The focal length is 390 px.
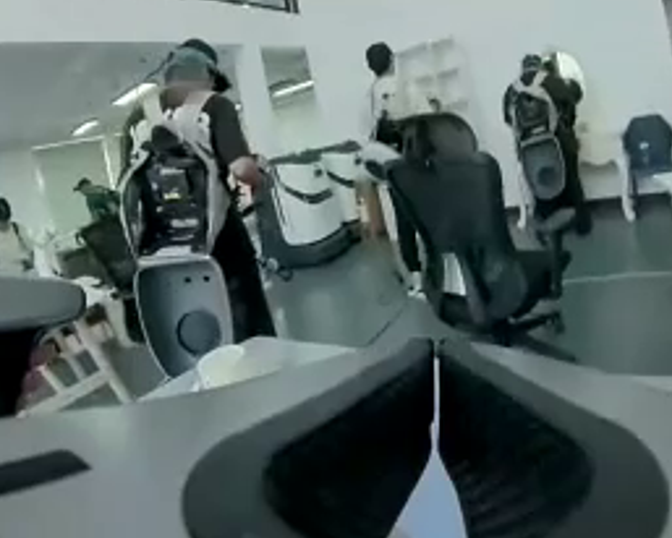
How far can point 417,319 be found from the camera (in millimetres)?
2379

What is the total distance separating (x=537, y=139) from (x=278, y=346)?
2.231 metres

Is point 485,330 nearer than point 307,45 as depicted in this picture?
Yes

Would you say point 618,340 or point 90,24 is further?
point 90,24

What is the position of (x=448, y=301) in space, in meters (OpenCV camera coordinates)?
(0.418, 0.135, 1.486)

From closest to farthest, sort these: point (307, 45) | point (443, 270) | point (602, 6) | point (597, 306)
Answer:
point (443, 270), point (597, 306), point (602, 6), point (307, 45)

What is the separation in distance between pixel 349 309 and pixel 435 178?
165.2 centimetres

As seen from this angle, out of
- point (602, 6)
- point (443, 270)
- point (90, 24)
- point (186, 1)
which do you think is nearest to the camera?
point (443, 270)

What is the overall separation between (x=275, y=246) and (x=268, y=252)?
0.406 ft

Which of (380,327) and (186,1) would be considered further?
(186,1)

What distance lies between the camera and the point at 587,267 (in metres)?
2.234

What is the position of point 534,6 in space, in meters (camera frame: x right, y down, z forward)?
(1.692, -2.263, 2.612)

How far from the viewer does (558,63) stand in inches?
106.34

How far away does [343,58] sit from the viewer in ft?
12.748

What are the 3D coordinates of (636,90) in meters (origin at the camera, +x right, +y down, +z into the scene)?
(2.485, -1.384, 2.406)

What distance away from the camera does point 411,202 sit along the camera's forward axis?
1435 mm

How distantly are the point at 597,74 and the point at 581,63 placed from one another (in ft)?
0.557

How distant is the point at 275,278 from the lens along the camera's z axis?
377.2cm

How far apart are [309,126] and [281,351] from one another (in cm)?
414.4

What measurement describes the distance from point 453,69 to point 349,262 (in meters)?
2.087

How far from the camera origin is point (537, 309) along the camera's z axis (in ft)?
5.324

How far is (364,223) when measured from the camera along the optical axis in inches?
156.34

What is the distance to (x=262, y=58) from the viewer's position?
4.116 meters
